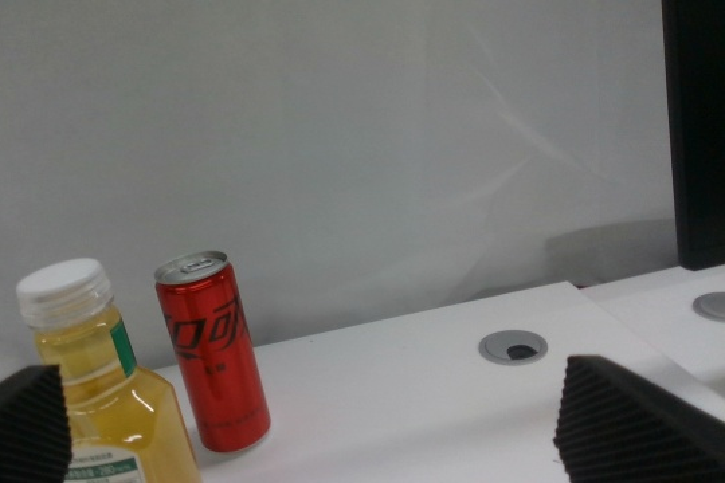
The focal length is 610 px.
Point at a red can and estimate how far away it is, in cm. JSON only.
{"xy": [195, 287], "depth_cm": 41.4}
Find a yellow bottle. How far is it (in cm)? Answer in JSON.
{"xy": [129, 436], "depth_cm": 28.7}
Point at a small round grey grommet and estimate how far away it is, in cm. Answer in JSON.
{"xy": [512, 348], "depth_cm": 53.2}
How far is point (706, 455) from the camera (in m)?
0.079
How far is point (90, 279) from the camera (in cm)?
27.8
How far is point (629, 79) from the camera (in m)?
0.636
